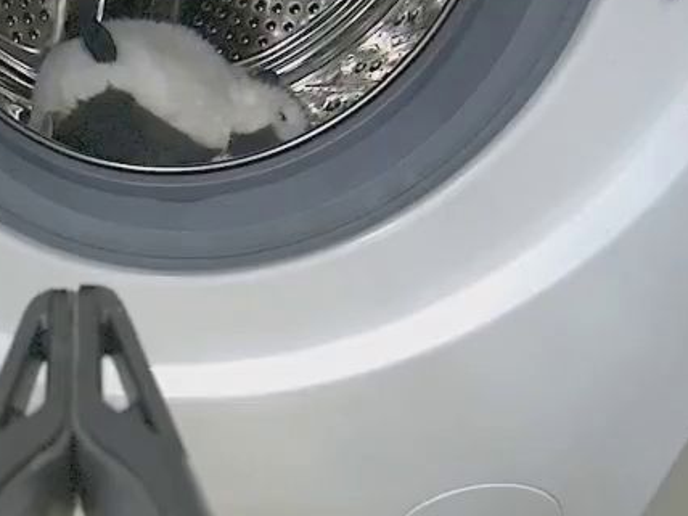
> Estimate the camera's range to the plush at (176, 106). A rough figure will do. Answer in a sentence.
The plush at (176, 106) sits about 0.52m away.
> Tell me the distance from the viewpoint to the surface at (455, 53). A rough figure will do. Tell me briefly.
Maybe 0.43m.
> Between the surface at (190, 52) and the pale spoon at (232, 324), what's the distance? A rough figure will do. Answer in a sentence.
I don't see any pale spoon in this image.
